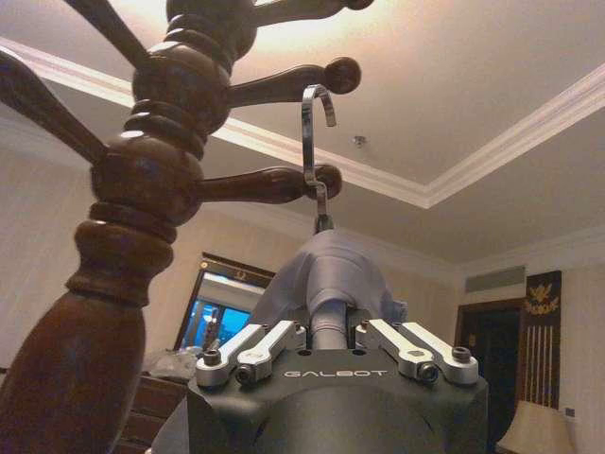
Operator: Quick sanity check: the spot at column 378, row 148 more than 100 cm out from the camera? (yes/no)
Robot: yes
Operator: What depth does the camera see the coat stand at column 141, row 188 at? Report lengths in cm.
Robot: About 27 cm.
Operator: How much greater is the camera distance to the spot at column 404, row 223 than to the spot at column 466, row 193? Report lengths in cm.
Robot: About 73 cm.
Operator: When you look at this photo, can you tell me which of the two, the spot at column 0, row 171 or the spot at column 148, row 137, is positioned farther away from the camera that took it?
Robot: The spot at column 0, row 171.
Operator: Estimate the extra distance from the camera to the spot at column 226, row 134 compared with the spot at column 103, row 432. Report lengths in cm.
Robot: Estimated 230 cm.
